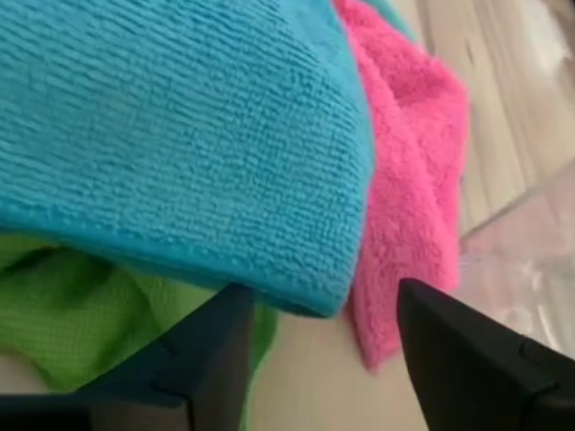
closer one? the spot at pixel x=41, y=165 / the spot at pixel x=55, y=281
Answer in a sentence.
That's the spot at pixel x=41, y=165.
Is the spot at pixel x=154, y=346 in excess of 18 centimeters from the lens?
no
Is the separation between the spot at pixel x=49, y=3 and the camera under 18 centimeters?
yes
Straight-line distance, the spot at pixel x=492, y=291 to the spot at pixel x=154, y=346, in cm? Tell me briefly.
About 21.8 centimeters.
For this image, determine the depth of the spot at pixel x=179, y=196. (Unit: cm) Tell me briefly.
10.1 centimeters, roughly.
